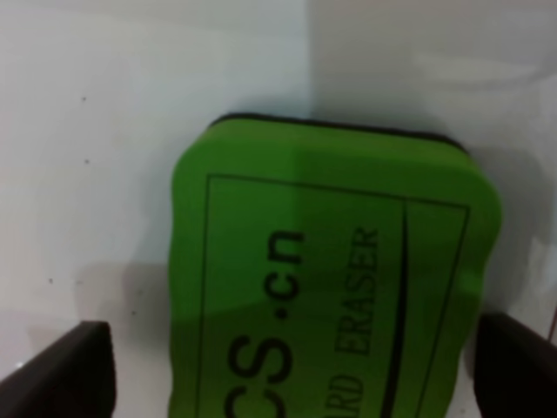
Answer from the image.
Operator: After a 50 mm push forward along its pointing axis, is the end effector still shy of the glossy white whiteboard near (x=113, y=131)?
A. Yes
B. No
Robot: B. No
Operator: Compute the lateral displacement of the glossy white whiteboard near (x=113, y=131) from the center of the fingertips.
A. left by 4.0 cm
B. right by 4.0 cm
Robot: A. left by 4.0 cm
